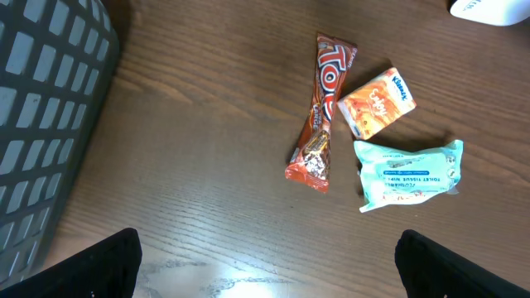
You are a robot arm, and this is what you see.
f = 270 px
The orange packet located at <373, 107> would end up on which side, right or left, if the picture were turned through 360°?
right
Suppose the gripper picks items starting from the bottom of the frame and working up. Which of the red snack bar or the orange packet located at <373, 107> does it pick second?
the orange packet
If a loop walks image rows from top to bottom, which of the red snack bar or the orange packet located at <373, 107> does it hit first?
the orange packet
